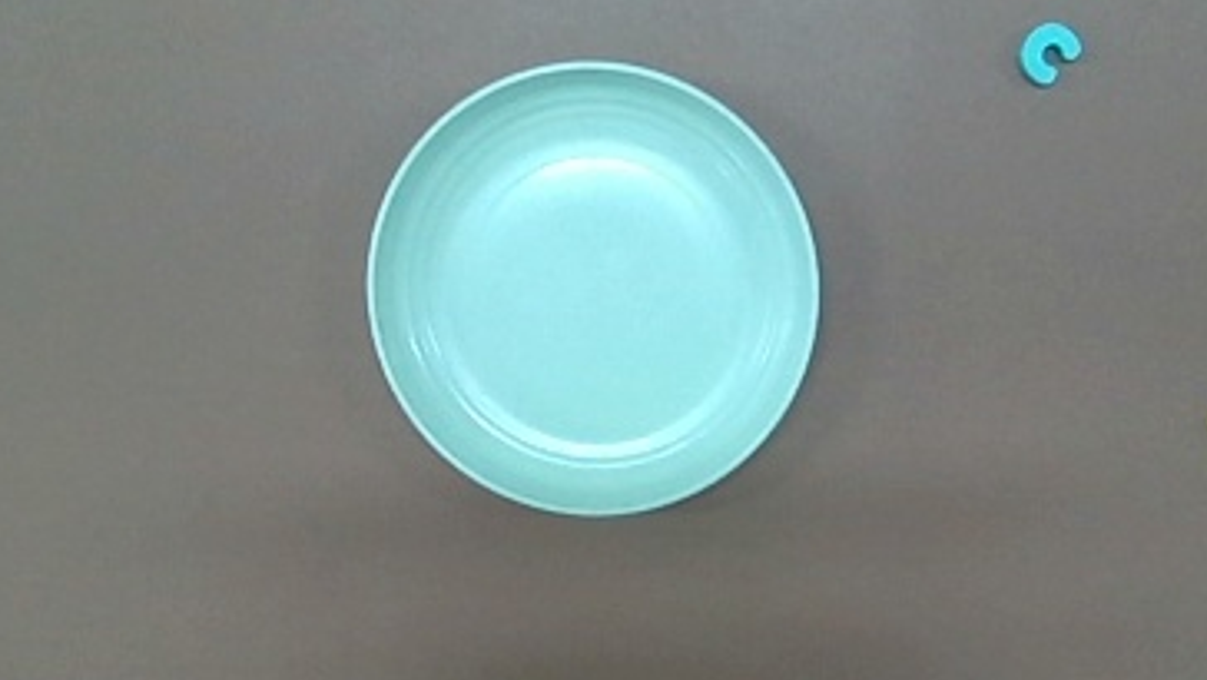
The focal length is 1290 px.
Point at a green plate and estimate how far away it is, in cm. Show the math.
Position in the image: (595, 270)
Edges: (593, 64), (593, 515)
Size in the image = 515 - 64 = 451 px
Actual size ≈ 19.6 cm
Distance from the camera = focal length · actual size / size in the image = 1290 · 19.6 / 451 = 56.1 cm
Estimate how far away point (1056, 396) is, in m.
0.594
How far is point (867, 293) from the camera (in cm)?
58.4
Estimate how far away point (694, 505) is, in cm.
60.9
